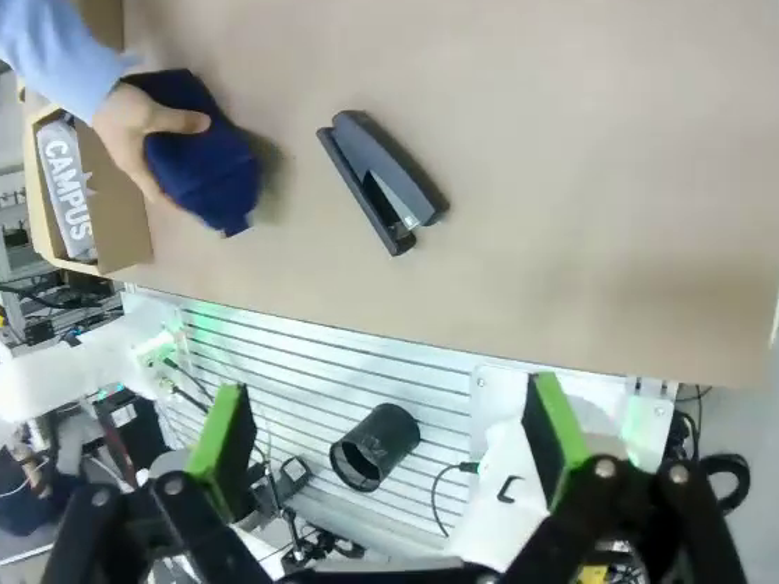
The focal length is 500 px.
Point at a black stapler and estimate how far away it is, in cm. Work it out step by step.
Location: (392, 192)
Endpoints: (340, 111), (416, 225)
Apparent span = √((416 − 340)² + (225 − 111)²) = 137 px
Actual span ≈ 10.6 cm
Distance from the camera = focal length × actual span / apparent span = 500 × 10.6 / 137 = 38.7 cm
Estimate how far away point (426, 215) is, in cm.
36.2
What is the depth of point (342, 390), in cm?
70.4
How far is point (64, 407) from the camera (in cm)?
213.0
